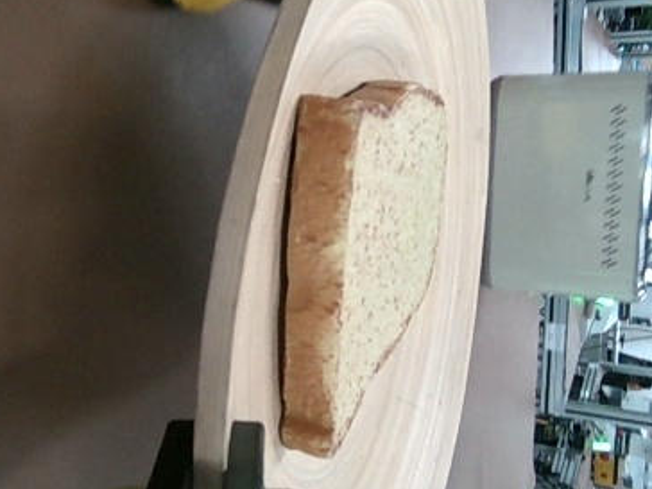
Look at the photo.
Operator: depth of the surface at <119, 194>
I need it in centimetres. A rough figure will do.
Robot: The surface at <119, 194> sits about 25 cm away.
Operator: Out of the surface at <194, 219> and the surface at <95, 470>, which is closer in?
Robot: The surface at <95, 470> sits closer.
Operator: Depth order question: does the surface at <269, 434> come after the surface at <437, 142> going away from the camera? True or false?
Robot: False.
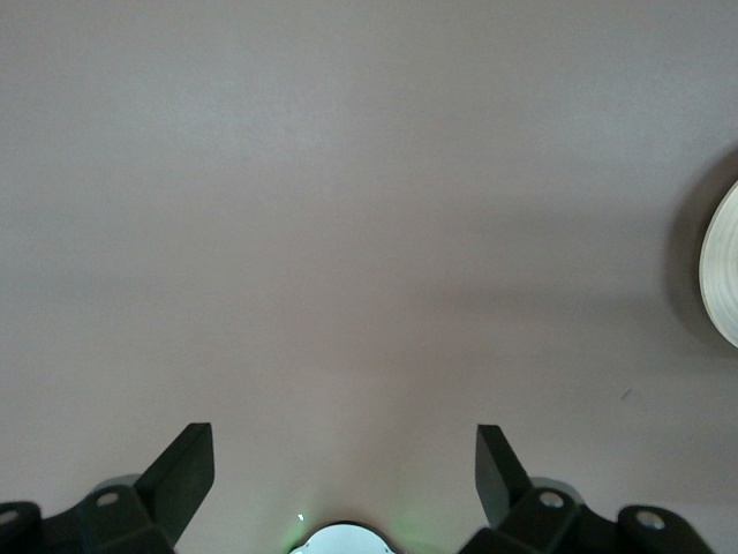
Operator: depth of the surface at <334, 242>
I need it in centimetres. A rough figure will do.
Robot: The surface at <334, 242> sits about 58 cm away.
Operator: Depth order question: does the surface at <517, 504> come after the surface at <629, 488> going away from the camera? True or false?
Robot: False.
